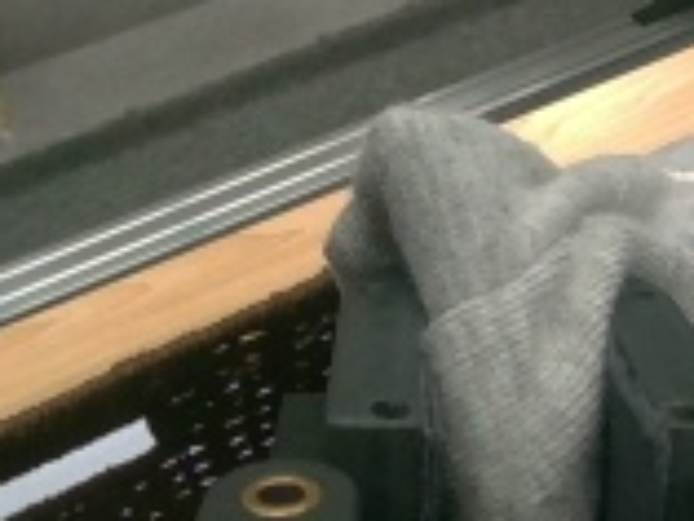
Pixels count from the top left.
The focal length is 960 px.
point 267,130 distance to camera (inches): 58.6
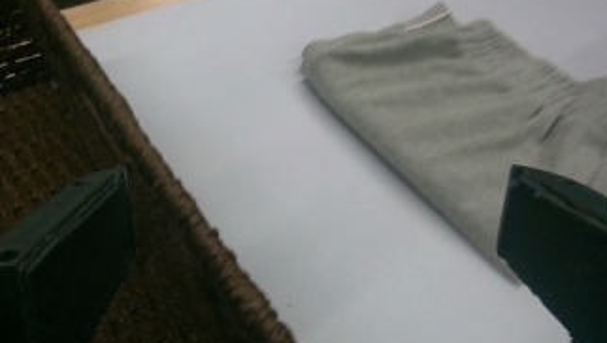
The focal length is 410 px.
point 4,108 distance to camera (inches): 11.9
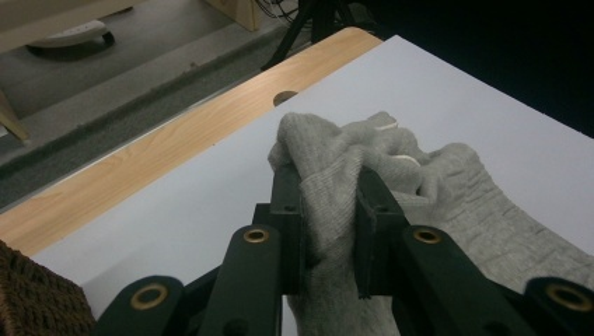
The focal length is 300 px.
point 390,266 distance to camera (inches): 3.1
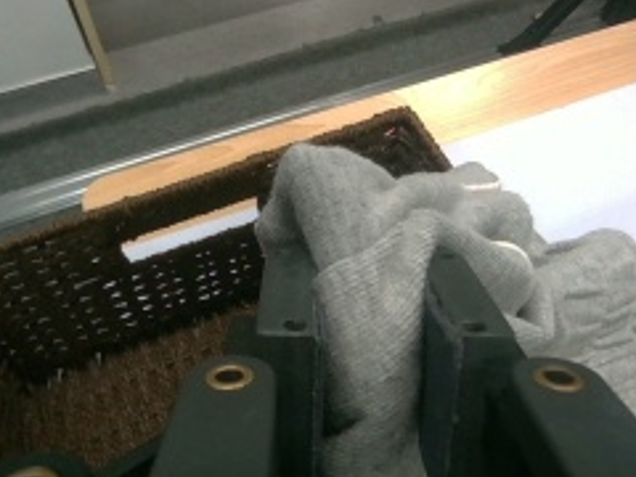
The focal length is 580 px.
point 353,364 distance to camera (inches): 3.5
